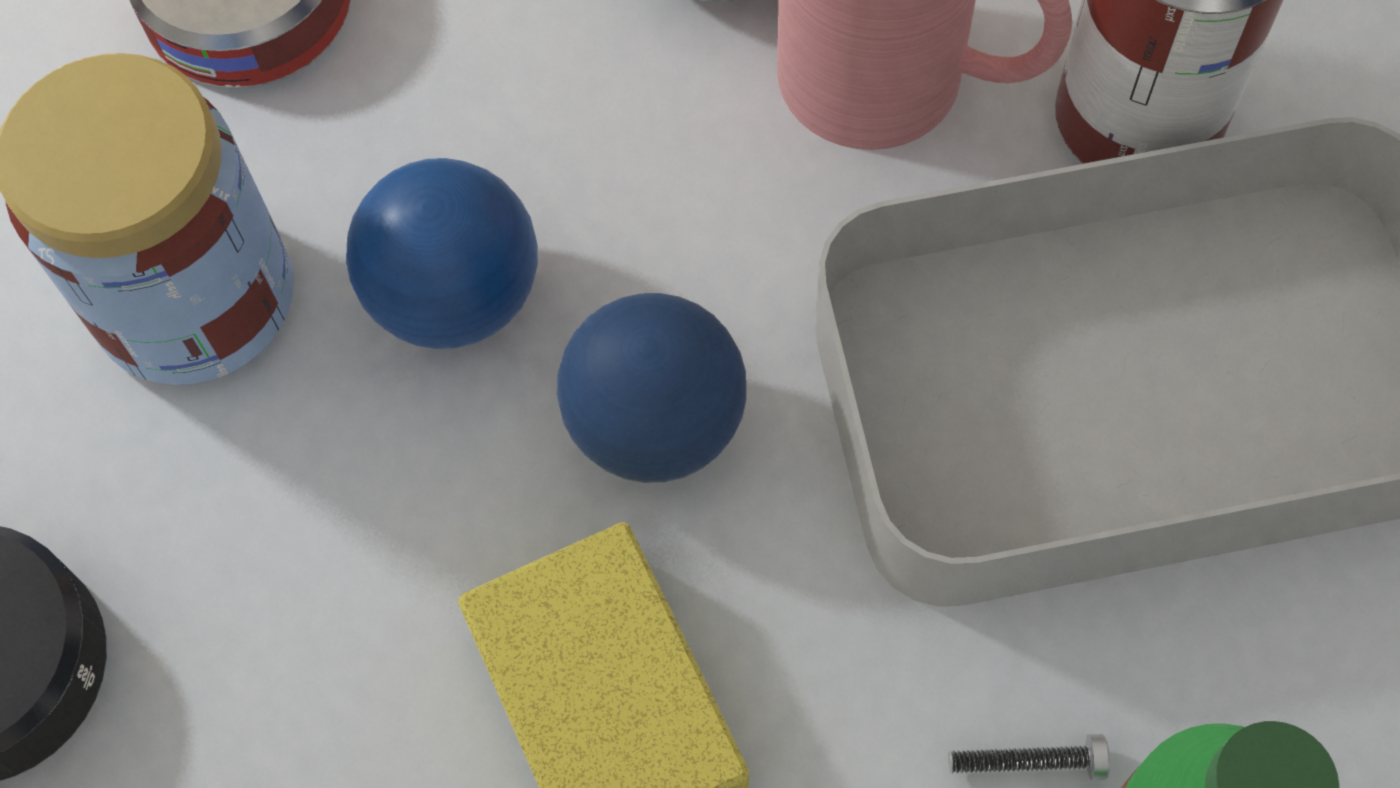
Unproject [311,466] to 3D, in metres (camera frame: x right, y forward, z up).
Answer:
(-0.142, 0.692, -0.026)

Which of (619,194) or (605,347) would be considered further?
(619,194)

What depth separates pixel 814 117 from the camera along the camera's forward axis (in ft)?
2.405

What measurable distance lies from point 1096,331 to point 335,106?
0.310 meters

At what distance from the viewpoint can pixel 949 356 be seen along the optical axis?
70.0 centimetres

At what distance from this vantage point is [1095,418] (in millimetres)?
689

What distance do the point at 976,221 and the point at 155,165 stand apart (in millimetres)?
292

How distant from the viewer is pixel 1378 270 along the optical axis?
0.710 metres

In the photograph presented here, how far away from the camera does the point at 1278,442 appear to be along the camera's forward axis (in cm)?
68.3

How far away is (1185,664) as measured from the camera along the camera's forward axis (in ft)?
2.146

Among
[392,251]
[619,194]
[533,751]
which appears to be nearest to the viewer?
[533,751]

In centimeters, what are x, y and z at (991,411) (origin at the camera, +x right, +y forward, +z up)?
(10.6, 69.1, -0.6)

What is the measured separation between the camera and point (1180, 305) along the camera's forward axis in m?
0.706

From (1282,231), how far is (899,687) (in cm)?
23.2

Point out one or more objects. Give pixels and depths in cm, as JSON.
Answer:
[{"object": "ball", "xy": [651, 387], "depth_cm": 63.1}]

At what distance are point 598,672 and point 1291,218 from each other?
0.318 m

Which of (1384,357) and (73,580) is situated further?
(1384,357)

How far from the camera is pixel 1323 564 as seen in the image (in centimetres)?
66.7
